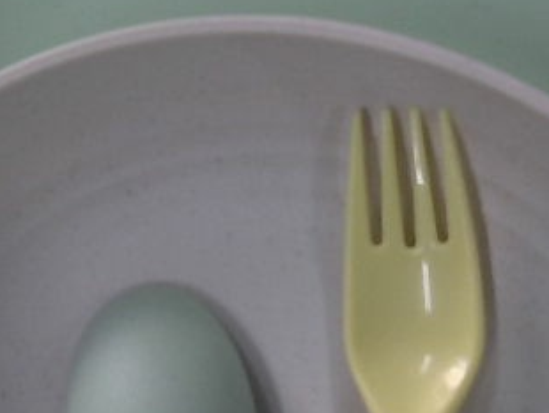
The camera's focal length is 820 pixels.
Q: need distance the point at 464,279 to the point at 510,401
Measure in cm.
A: 2.5cm
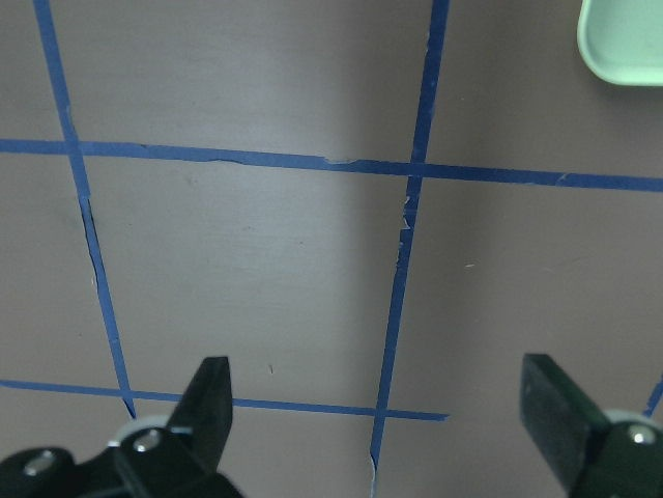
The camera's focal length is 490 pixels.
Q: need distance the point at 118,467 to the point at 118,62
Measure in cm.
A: 28.6cm
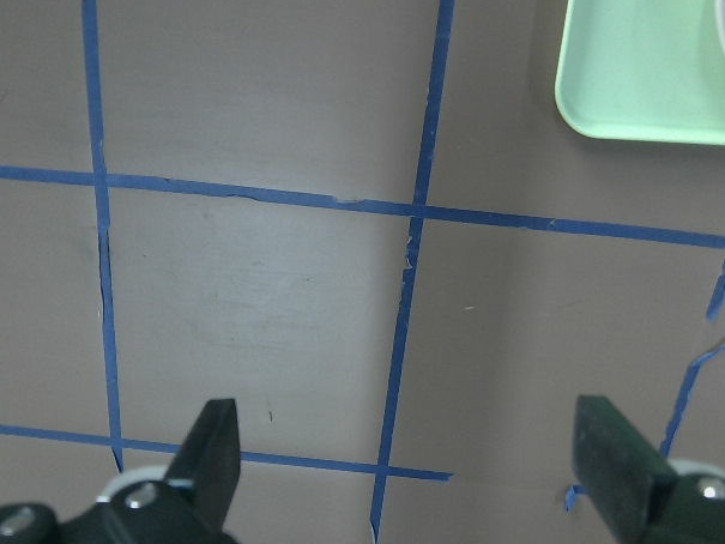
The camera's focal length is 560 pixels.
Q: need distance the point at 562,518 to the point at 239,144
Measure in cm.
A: 42.8cm
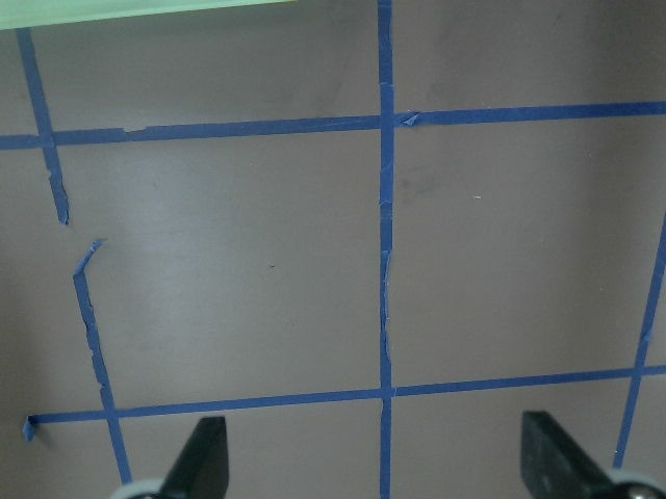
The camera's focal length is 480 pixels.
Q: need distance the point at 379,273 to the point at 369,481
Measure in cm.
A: 22.1cm
